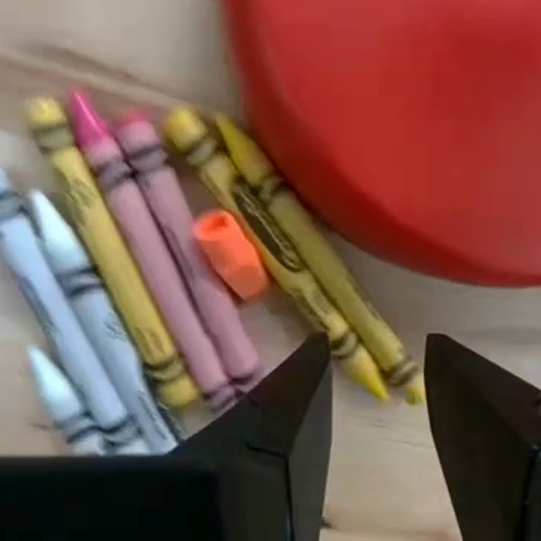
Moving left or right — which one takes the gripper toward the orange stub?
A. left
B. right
A.
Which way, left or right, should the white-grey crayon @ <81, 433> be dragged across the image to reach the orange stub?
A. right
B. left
A.
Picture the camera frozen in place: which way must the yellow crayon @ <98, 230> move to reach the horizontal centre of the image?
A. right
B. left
A.
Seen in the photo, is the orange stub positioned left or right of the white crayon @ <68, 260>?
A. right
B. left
A.
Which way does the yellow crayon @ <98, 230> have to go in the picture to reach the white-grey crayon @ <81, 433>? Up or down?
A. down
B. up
A.
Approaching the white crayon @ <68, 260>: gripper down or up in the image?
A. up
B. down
A.
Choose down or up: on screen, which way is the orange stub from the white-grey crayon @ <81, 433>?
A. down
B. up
B.
